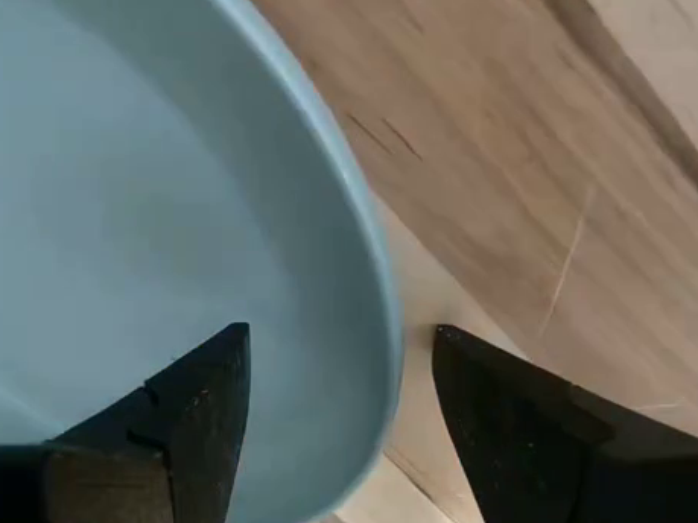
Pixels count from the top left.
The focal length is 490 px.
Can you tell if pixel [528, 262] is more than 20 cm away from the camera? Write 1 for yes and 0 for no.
0
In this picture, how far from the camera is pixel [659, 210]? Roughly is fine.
Roughly 9 cm from the viewpoint.
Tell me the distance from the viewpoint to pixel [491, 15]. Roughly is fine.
The camera is 8 cm from pixel [491, 15].
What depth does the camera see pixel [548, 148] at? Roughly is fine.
Maybe 9 cm.
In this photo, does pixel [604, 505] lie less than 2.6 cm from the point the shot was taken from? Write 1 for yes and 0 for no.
0
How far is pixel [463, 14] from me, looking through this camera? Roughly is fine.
Pixel [463, 14] sits about 8 cm away.
